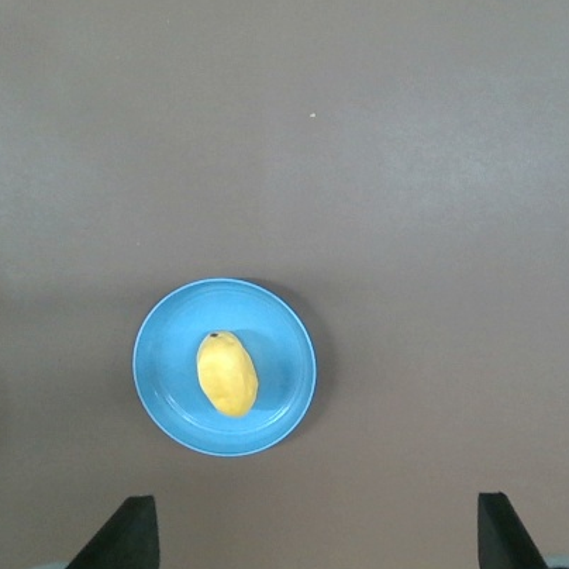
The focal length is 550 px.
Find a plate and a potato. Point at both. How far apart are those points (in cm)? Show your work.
Plate: pixel (165, 373), depth ~ 59.9 cm
Potato: pixel (226, 375), depth ~ 53.5 cm
Difference across the image ~ 8.2 cm
Depth difference = 59.9 - 53.5 = 6.4 cm
Total distance = sqrt(difference across the image**2 + depth difference**2) = sqrt(8.2**2 + 6.4**2) = 10.4 cm
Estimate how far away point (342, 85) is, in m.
0.554
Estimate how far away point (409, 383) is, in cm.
60.1
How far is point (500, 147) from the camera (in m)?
0.560
